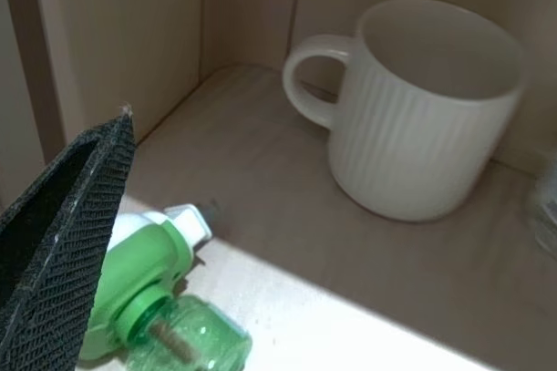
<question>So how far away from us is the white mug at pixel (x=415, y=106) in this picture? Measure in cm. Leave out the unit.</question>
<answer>28.5</answer>
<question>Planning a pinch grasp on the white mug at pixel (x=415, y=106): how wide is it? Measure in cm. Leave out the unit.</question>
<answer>11.9</answer>
